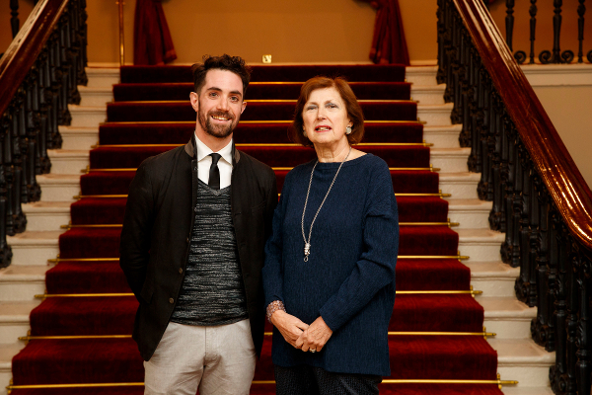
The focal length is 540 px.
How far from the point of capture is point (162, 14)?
21.0 ft

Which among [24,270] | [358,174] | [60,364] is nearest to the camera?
[358,174]

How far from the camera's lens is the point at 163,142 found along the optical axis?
403cm

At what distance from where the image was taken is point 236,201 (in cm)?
172

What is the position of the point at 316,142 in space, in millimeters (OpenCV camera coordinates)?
(65, -175, 1726)

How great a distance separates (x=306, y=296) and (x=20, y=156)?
241cm

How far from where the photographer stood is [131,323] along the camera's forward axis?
281 centimetres

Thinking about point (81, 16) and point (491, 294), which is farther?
point (81, 16)

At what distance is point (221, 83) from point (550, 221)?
169 centimetres

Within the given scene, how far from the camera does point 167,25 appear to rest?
6445 mm

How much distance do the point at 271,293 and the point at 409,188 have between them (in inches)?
86.0

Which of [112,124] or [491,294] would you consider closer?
[491,294]

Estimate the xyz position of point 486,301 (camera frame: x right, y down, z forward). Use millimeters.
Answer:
(1040, 567, 2943)

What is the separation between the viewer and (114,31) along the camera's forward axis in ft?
21.6

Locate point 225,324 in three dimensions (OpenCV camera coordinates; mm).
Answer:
(-222, 399, 1699)

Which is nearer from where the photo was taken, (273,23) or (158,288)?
(158,288)

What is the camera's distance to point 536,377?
8.47 feet

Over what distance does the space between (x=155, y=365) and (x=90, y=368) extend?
1081 mm

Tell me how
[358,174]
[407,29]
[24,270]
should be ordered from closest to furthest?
[358,174] → [24,270] → [407,29]

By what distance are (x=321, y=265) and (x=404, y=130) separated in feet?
8.61

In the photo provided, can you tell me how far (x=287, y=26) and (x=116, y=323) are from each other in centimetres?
475

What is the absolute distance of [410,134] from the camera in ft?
13.2

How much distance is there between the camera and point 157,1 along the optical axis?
6.44 meters
